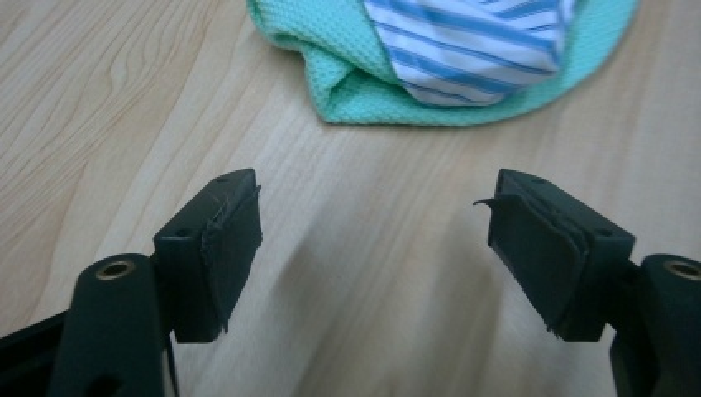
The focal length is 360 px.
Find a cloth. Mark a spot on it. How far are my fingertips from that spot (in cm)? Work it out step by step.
Where the fingertips would meet: pixel (382, 205), depth ≈ 11.2 cm
Cloth: pixel (463, 57), depth ≈ 11.7 cm
Forward = object depth − fingertip depth = 11.7 − 11.2 = 0.5 cm
Right of the fingertips ≈ 2.7 cm
Down from the fingertips ≈ -4.8 cm
Straight-line distance = √(forward² + right² + down²) = √(0.5² + 2.7² + (-4.8)²) = 5.5 cm
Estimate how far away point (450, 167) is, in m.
0.127
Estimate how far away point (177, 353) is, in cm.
10.9
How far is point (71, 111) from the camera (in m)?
0.153
